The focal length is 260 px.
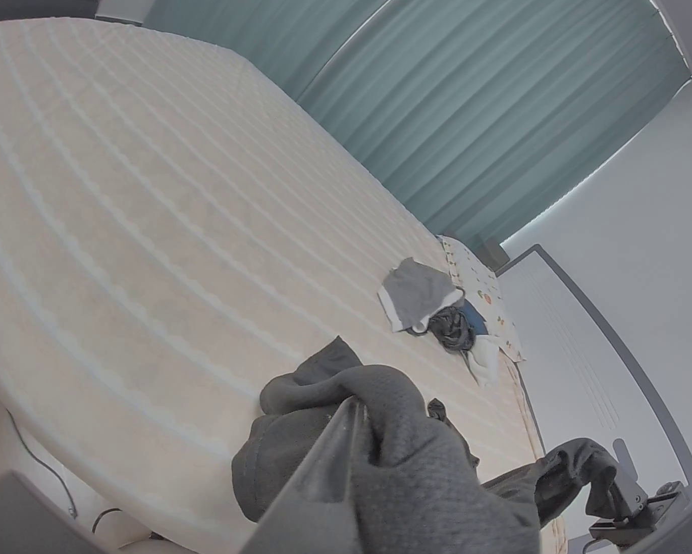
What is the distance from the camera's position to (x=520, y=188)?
4.891 feet

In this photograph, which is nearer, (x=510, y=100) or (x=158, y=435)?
(x=158, y=435)

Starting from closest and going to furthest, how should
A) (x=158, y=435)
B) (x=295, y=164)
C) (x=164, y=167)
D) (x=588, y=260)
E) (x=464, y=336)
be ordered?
(x=158, y=435), (x=164, y=167), (x=464, y=336), (x=295, y=164), (x=588, y=260)

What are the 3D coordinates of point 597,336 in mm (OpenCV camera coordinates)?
(970, 246, 738)

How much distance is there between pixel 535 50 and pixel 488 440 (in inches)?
78.24

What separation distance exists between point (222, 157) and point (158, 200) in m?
0.217

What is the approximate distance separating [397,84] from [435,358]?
1.542 meters

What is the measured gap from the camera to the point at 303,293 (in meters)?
0.446

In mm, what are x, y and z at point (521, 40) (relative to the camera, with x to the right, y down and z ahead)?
(1009, -1413, 985)

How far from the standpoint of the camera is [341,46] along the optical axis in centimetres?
126.1

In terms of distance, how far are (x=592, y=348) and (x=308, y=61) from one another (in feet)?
6.926

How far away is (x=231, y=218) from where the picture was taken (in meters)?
0.429

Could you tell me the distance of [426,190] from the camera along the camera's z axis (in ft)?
5.417

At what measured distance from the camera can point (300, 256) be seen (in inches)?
19.67

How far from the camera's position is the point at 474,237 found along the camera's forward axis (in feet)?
5.773

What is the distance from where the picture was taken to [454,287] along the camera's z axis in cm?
63.4

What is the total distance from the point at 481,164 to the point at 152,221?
1751 mm

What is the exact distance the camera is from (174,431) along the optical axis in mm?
206

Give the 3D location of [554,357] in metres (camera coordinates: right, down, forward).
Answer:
(0.844, 0.343, 0.857)

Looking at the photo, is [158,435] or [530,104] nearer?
[158,435]

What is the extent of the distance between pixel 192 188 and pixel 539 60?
6.325 ft

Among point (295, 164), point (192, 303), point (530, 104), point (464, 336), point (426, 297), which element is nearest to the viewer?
point (192, 303)
